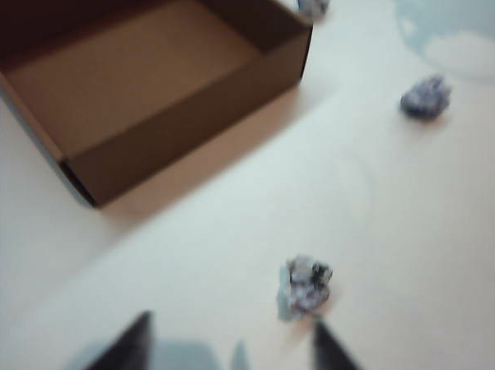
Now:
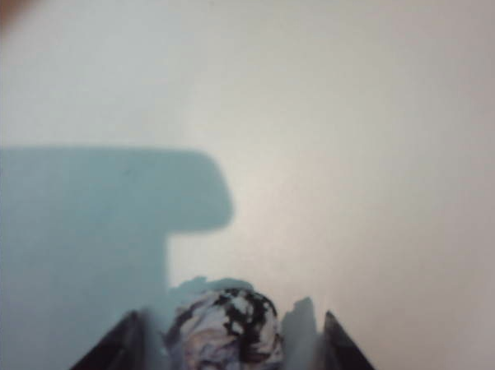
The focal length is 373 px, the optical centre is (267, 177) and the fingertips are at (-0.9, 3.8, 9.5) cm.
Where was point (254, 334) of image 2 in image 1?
[321, 273]
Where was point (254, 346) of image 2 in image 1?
[320, 278]
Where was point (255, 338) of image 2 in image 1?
[321, 274]
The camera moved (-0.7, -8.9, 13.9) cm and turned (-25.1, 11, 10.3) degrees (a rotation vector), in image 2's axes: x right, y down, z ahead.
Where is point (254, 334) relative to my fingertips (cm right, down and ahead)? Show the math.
In image 1: (321, 273)
Lens distortion: small
With the camera's turn undone = (321, 273) rotated by (25.1, -11, -10.3) degrees = (249, 102)
Disparity in y = 102 - 334 = -232 px
Pixels from centre = 102 - 177 = -75 px
Depth = (focal length × move down - pixels from centre × move ahead) / disparity = (373 × (-8.9) - (-75) × 13.9) / (-232) = (-3319.7 - (-1042.5)) / (-232) = -2277.2 / (-232) = 9.8 cm
Right of the camera = (x - centre x) × depth / focal length = (254 - 267) × 9.8 / 373 = -0.3 cm
Down from the camera = (y - centre y) × depth / focal length = (334 - 177) × 9.8 / 373 = 4.1 cm
From the fingertips = (right, down, depth) - fingertips = (-0.3, 4.1, 9.8) - (-0.9, 3.8, 9.5) = (0.6, 0.3, 0.3) cm
Would closing now pinch that exact spot? yes
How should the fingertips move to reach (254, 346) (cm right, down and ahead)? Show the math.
In image 1: (320, 278)
Lens distortion: small
With the camera's turn undone = (320, 278) rotated by (25.1, -11, -10.3) degrees = (249, 107)
Disparity in y = 107 - 346 = -239 px
Pixels from centre = 107 - 177 = -70 px
Depth = (focal length × move down - pixels from centre × move ahead) / disparity = (373 × (-8.9) - (-70) × 13.9) / (-239) = (-3319.7 - (-973)) / (-239) = -2346.7 / (-239) = 9.8 cm
Right of the camera = (x - centre x) × depth / focal length = (254 - 267) × 9.8 / 373 = -0.3 cm
Down from the camera = (y - centre y) × depth / focal length = (346 - 177) × 9.8 / 373 = 4.4 cm
From the fingertips = (right, down, depth) - fingertips = (-0.3, 4.4, 9.8) - (-0.9, 3.8, 9.5) = (0.6, 0.6, 0.3) cm
Would closing now pinch that exact spot? yes
